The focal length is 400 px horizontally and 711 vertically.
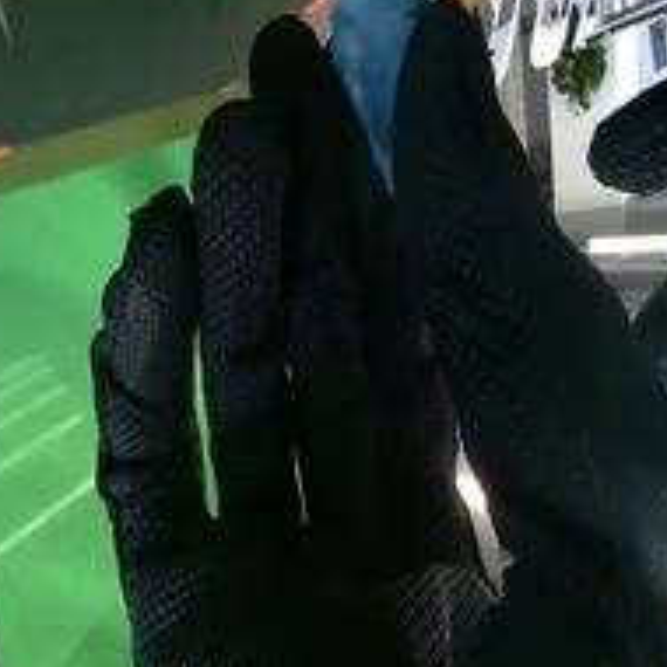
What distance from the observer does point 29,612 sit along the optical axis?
0.96m

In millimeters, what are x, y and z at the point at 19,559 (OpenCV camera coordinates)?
(-773, 314, 943)

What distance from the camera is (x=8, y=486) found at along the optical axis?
0.93 metres

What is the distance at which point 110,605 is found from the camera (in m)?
1.06

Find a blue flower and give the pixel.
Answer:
[377, 33]

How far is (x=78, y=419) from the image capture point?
1017mm

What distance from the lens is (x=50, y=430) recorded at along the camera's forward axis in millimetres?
975

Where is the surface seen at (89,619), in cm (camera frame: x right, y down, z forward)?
(-65.1, 42.9, 103.4)

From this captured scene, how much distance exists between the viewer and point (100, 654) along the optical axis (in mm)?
1053

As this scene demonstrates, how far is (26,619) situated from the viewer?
95.4 centimetres

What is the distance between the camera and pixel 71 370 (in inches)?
39.71
